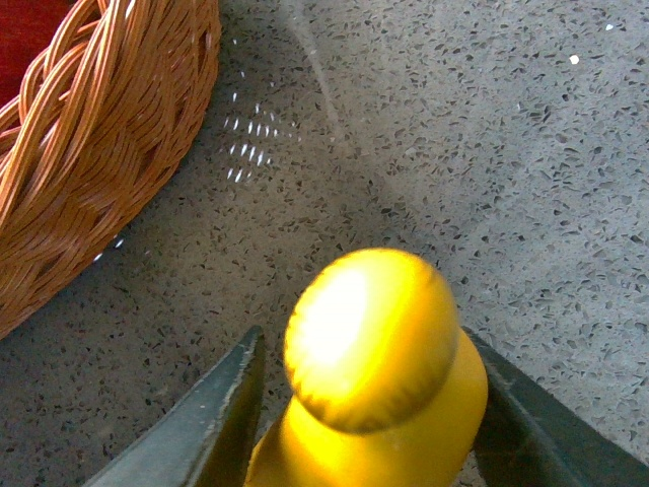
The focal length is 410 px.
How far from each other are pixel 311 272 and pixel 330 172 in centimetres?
3.6

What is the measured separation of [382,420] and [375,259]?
0.070 feet

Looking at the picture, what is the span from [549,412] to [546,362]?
51mm

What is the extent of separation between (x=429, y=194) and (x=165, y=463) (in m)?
0.106

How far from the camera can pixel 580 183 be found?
0.124 m

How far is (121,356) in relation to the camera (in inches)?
5.62

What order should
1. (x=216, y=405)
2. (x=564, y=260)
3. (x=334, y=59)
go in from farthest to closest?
(x=334, y=59) > (x=564, y=260) > (x=216, y=405)

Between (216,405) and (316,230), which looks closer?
(216,405)

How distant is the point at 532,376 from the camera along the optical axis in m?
0.115

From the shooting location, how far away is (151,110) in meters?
0.115

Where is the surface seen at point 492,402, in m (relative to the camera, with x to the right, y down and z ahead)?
(0.033, 0.030, 0.079)

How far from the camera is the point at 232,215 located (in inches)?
5.76

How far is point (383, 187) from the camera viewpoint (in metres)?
0.137

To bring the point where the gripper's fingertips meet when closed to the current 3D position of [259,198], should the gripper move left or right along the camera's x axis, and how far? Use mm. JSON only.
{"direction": "left", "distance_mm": 31}

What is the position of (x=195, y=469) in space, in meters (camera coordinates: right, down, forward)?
(-0.019, 0.033, 0.060)

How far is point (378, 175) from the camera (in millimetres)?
138

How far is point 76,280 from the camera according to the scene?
0.153 meters

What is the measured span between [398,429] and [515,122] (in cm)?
11.4

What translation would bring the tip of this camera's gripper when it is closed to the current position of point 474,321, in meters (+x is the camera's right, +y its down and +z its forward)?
(0.037, -0.001, 0.021)

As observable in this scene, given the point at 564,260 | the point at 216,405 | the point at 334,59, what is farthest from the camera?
the point at 334,59

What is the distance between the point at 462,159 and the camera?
0.438ft

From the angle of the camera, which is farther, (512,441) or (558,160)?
(558,160)

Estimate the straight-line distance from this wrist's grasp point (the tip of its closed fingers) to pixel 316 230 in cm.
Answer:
4.9

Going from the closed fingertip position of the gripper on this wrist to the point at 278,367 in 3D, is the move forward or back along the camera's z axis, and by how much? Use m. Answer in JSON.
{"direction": "forward", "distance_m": 0.031}

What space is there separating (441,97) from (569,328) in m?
0.085

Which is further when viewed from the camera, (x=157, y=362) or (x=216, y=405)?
(x=157, y=362)

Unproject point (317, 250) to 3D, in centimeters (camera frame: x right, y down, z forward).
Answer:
(-0.2, 0.1, 13.7)
